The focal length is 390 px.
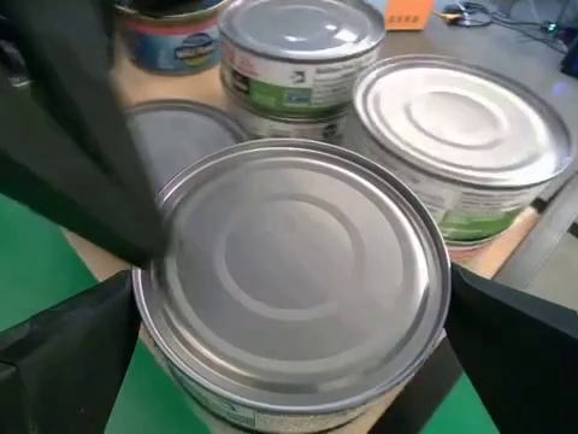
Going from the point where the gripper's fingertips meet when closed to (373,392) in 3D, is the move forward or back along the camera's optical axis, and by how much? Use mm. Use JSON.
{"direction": "back", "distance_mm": 23}

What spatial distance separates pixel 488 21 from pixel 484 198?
2976 millimetres

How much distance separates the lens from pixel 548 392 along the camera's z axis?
2.93 inches

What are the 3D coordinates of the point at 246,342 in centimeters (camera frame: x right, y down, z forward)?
(-1.0, 2.9, 9.1)

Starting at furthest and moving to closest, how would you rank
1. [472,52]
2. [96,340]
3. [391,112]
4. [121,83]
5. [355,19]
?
[472,52]
[121,83]
[355,19]
[391,112]
[96,340]

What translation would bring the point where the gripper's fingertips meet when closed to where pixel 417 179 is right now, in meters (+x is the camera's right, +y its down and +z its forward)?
(0.047, -0.033, 0.042)

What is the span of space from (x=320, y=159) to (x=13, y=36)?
0.271 feet

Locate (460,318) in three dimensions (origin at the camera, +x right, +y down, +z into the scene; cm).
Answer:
(4.2, 2.5, 9.8)

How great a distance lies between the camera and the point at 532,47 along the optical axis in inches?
95.28

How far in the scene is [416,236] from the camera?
107 mm

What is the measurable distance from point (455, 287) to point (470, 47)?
2.66 metres

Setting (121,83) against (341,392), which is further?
(121,83)

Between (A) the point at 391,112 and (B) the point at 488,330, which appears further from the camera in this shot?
(A) the point at 391,112

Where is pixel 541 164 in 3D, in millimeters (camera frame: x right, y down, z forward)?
(96, -20, 157)

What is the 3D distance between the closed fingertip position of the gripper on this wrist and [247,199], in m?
0.03

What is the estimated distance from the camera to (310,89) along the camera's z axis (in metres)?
0.19

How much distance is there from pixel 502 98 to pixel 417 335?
13.7cm

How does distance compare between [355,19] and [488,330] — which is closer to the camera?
[488,330]

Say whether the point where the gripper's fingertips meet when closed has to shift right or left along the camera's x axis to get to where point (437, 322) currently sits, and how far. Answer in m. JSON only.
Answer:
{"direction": "right", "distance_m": 0.034}

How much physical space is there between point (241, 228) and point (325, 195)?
0.03 m

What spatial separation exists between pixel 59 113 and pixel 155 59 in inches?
7.86

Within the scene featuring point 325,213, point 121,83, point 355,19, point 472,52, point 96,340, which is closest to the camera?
point 96,340

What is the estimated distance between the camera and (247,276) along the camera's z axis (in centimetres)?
10.0

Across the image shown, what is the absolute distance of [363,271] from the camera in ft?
0.34

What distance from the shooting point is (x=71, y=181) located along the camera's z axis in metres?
0.08

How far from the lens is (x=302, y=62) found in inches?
7.16

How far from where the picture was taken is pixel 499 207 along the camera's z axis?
15.4 cm
